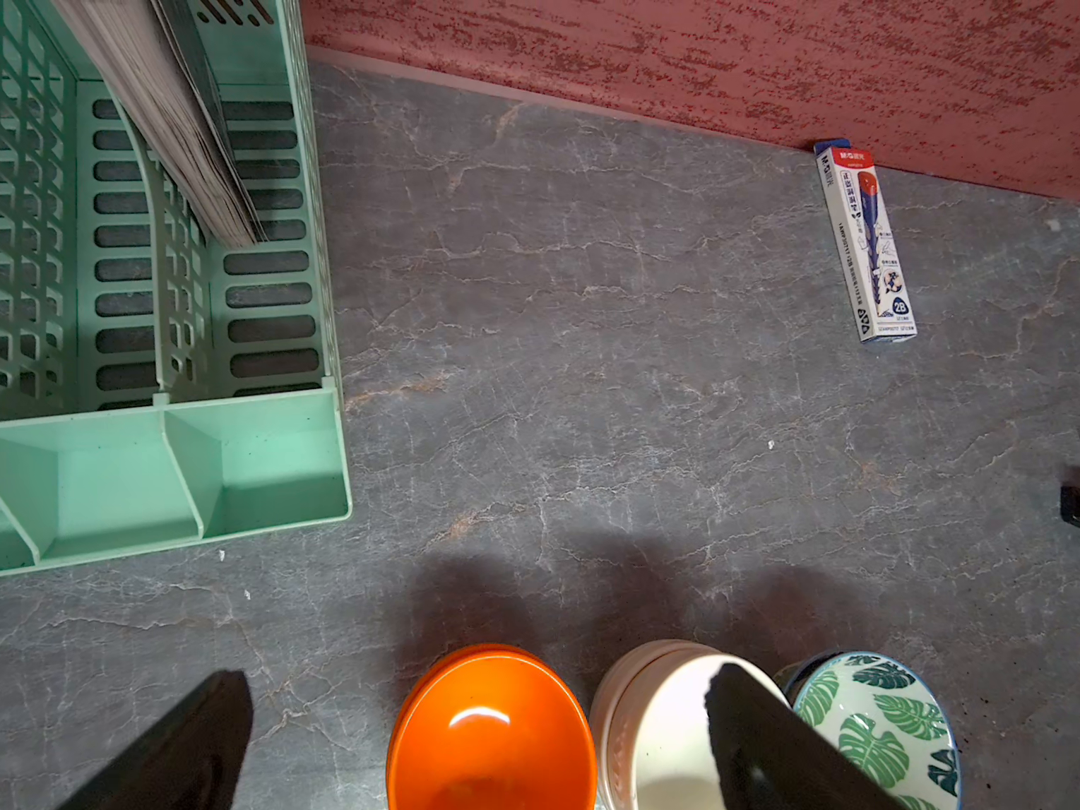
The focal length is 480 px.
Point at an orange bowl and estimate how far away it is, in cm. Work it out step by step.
Pixel: (492, 772)
Edges: (390, 746), (592, 746)
Span in the image = 592 - 390 = 202 px
Physical span ≈ 11.0 cm
Distance from the camera = focal length · physical span / span in the image = 480 · 11.0 / 202 = 26.1 cm
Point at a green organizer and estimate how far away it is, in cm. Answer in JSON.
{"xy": [73, 378], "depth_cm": 29.9}
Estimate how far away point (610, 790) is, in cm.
26.5
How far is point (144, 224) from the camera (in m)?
0.332
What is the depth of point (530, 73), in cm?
43.5
